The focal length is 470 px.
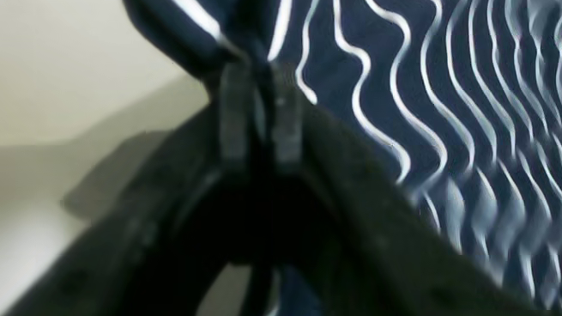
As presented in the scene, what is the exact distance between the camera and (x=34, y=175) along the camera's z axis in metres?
0.19

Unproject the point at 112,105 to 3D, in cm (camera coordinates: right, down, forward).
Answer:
(-7.4, -2.3, 20.2)

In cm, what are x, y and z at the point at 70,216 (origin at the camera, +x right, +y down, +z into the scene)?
(-9.0, 2.5, 19.7)

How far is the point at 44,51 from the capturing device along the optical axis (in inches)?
7.48

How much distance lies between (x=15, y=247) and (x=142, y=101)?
7.9 cm

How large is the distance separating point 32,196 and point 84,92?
0.05 metres

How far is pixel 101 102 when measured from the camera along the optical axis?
0.20 m

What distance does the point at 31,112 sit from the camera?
18.9 centimetres

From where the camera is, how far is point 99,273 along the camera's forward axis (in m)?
0.06

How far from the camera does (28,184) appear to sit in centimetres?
19.0

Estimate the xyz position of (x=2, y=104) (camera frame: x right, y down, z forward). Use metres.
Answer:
(-0.114, -0.022, 0.184)

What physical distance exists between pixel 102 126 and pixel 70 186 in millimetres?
29

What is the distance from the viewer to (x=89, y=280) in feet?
0.20

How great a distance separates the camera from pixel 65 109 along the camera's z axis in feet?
0.64

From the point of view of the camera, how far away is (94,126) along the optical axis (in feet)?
0.65

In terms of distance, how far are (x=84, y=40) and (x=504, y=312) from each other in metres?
0.19
